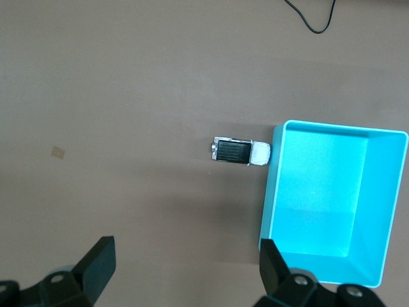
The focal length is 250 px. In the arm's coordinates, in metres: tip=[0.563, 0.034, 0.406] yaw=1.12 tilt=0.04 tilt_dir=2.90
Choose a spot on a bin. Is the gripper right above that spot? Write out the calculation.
Bin: pixel (274, 186)
Going straight down, the gripper lands at: (201, 166)
Gap right in the image: about 0.145 m
Gap up in the image: about -0.028 m
Image right, in the arm's axes = (cos(yaw), sin(yaw)) = (cos(1.12), sin(1.12)) = (0.436, 0.900)
Image up, in the arm's axes = (-sin(yaw), cos(yaw)) = (-0.900, 0.436)
Move = gap right * image right + gap up * image up = 0.145 * (0.436, 0.900) + (-0.028) * (-0.900, 0.436) = (0.088, 0.118) m
Goal = tip + move = (0.563, 0.034) + (0.088, 0.118) = (0.651, 0.152) m
Distance to move = sqrt(0.088^2 + 0.118^2) = 0.147 m
Lined up (within 0.02 m)? 0.147 >= 0.02, so no
